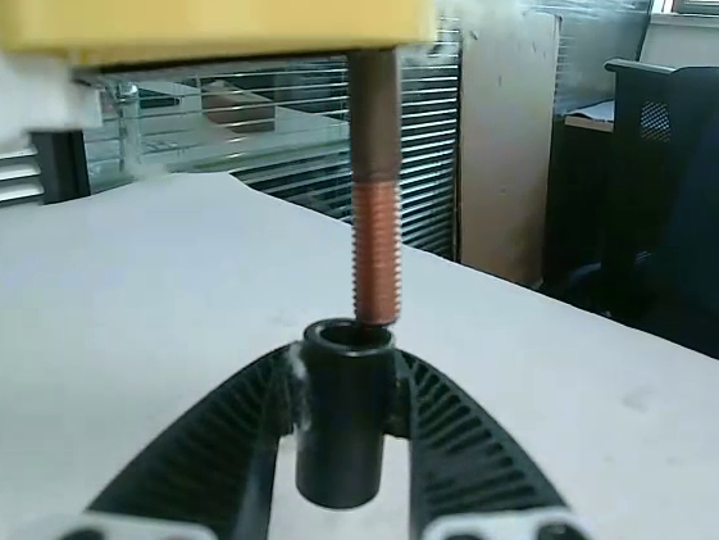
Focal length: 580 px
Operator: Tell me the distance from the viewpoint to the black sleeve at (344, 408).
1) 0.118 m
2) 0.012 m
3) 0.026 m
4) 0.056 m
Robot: 1
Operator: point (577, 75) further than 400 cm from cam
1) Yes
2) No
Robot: 2
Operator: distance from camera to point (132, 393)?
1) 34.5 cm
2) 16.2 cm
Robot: 1
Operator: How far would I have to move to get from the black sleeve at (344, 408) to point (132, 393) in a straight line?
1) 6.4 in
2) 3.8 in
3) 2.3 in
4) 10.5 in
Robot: 4
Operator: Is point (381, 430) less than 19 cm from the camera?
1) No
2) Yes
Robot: 2
